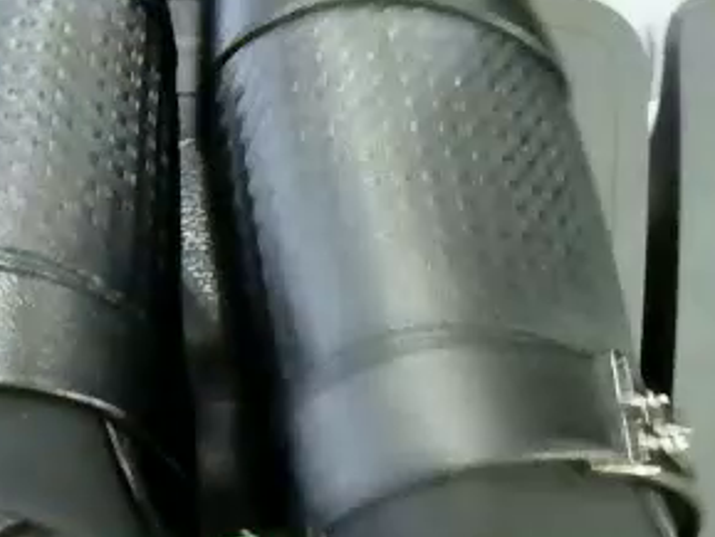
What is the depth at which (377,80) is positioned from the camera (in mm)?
152

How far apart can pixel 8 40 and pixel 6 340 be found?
6.0 centimetres

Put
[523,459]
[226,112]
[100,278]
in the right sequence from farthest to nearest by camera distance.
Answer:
1. [226,112]
2. [100,278]
3. [523,459]

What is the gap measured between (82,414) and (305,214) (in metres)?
0.05

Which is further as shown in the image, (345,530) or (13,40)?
(13,40)

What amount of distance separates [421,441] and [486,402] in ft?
0.04

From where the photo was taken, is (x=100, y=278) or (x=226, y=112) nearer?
(x=100, y=278)

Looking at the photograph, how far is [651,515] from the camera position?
4.88 inches

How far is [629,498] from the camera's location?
4.88 inches

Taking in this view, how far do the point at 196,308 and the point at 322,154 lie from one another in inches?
2.30

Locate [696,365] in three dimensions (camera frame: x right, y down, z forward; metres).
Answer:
(0.092, 0.025, 0.231)

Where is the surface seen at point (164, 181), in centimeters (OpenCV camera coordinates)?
(-3.6, -1.7, 16.6)

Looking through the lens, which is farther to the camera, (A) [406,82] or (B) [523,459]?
(A) [406,82]

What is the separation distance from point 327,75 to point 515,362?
0.196 feet

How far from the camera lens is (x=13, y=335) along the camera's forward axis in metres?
0.13

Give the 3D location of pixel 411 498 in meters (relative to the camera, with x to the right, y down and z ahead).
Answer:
(0.008, 0.031, 0.119)

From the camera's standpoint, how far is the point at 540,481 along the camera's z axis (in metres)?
0.12

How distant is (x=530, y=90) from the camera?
164 mm

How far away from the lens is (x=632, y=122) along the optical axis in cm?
22.9

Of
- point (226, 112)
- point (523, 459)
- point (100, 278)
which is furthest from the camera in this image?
point (226, 112)

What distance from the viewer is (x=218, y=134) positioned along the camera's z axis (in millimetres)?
170

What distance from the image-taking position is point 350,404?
129mm

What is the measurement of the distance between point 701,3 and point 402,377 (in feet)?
0.55
